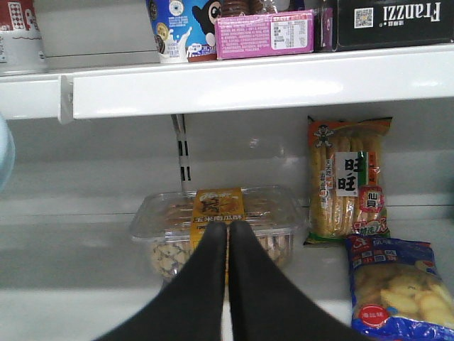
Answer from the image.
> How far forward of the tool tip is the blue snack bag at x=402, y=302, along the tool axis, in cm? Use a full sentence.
Moving straight along its axis, the tool tip reaches the level of the blue snack bag at x=402, y=302 after 19.6 cm.
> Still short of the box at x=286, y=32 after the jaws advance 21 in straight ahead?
no
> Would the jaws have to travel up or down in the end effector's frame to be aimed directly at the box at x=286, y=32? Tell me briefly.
It's up in the gripper's frame.
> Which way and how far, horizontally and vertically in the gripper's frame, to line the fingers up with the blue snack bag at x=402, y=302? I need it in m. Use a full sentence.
It's 0.193 m to the right and 0.213 m down in the gripper's frame.
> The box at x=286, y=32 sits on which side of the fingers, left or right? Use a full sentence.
To line up with the box at x=286, y=32, the gripper must shift right.
